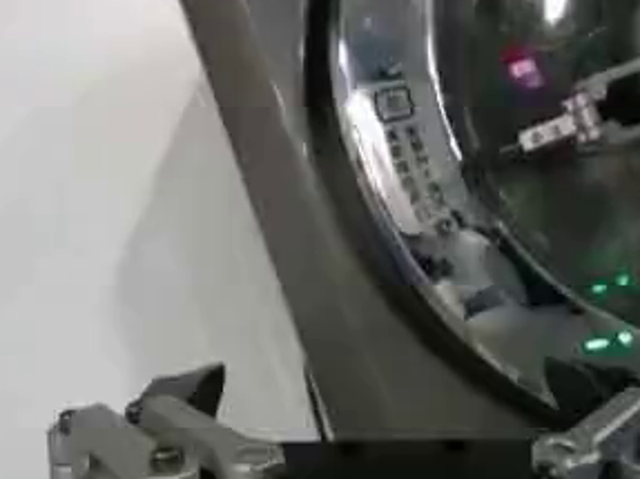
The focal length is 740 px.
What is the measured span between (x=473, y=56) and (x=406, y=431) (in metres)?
0.257

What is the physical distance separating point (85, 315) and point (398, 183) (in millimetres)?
942

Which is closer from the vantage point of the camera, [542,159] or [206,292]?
[542,159]

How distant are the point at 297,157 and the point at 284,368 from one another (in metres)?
0.829

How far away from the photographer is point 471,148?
19.30 inches

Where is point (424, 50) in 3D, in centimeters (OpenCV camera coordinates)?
(7.1, -12.7, 48.4)

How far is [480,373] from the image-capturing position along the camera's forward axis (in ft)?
1.509

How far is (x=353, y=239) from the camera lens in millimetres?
479

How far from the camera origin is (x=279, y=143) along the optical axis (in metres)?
0.493

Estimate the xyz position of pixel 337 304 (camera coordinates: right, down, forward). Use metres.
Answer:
(0.012, 0.041, 0.476)

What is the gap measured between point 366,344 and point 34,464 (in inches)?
38.55

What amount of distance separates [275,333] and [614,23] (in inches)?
34.38

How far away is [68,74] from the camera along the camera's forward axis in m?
1.327

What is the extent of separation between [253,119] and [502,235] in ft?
0.607

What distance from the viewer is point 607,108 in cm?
47.3

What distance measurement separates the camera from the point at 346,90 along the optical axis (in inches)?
18.63

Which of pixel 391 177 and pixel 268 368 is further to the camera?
pixel 268 368

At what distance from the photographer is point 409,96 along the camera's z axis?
481 mm

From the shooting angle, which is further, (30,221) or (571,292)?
(30,221)

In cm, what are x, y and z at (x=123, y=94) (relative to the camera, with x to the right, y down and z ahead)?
(-35.0, -26.1, 132.3)

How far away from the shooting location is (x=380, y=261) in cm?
46.9
